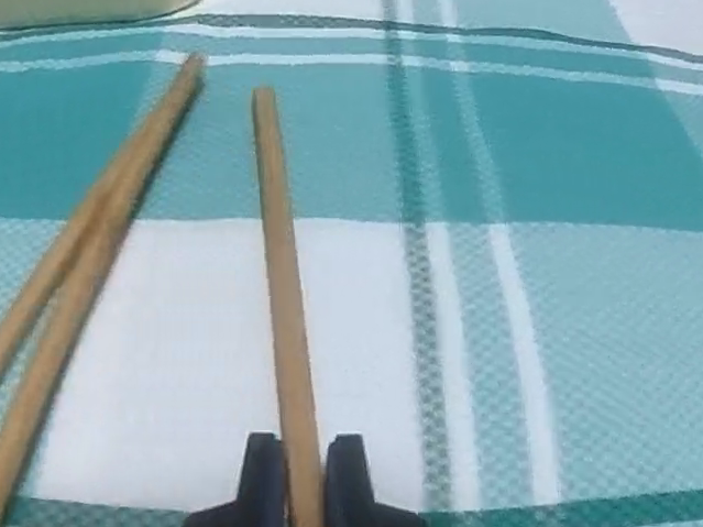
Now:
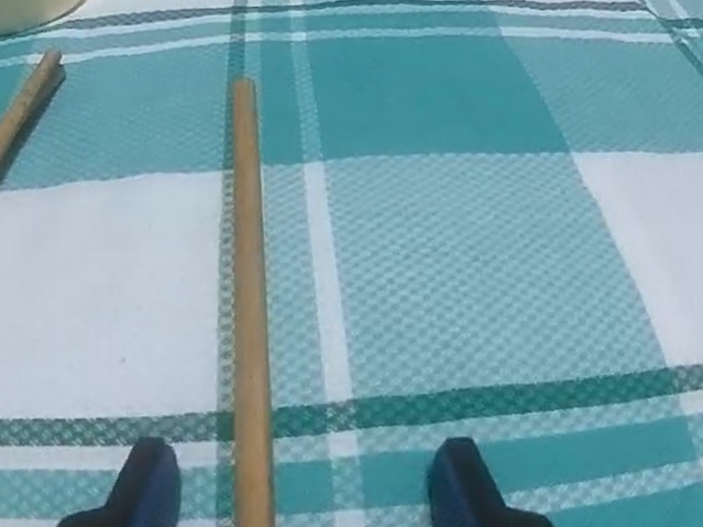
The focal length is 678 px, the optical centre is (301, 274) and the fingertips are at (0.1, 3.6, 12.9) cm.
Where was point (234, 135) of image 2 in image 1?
[410, 180]
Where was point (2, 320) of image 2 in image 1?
[160, 387]
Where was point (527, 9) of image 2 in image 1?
[678, 60]
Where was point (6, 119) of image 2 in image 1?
[145, 130]
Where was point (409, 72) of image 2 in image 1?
[579, 123]
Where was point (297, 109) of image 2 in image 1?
[472, 156]
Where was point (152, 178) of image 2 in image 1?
[321, 224]
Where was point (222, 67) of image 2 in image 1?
[383, 94]
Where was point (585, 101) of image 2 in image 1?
out of view
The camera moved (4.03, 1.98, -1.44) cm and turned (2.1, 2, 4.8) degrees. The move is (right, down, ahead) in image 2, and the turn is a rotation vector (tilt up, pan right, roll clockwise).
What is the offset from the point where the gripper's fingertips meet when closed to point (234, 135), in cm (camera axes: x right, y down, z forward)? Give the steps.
Match in image 1: (410, 180)
Lens distortion: small
Without the rotation = (410, 180) rotated by (-2.1, -2, -4.8) degrees = (378, 198)
Parallax in x = 378 − 234 = 144 px
Pixels from centre = 378 − 301 = 77 px
Depth = (focal length × move right − pixels from centre × move ahead) ÷ parallax = (678 × 4.03 − 77 × (-1.44)) ÷ 144 = (2732.34 − (-110.88)) ÷ 144 = 2843.22 ÷ 144 = 19.7 cm
Right of the camera = (x − centre x) × depth ÷ focal length = (234 − 301) × 19.7 ÷ 678 = -1.9 cm
Down from the camera = (y − centre y) × depth ÷ focal length = (135 − 274) × 19.7 ÷ 678 = -4.0 cm
Offset = (right, down, depth) − fingertips = (-1.9, -4.0, 19.7) − (0.1, 3.6, 12.9) = (-2.0, -7.6, 6.8) cm
Between the fingers? no
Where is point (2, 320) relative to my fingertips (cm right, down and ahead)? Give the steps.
Match in image 1: (160, 387)
Lens distortion: too large to triangulate
Depth ≈ 15.0 cm
Right of the camera ≈ -7.1 cm
Down from the camera ≈ 1.1 cm
Offset = (right, down, depth) − fingertips = (-7.1, 1.1, 15.0) − (0.1, 3.6, 12.9) = (-7.2, -2.5, 2.1) cm
Between the fingers? no
